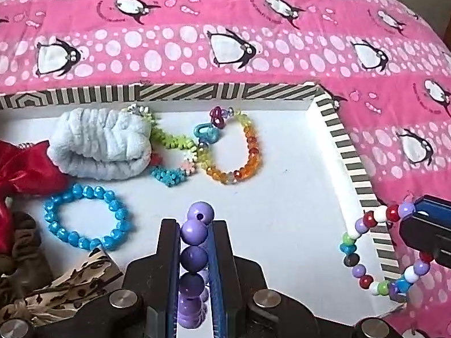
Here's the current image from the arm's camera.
white tray (x, y): (344, 147)
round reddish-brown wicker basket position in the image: Round reddish-brown wicker basket not found
pixel of the white fluffy scrunchie: (104, 147)
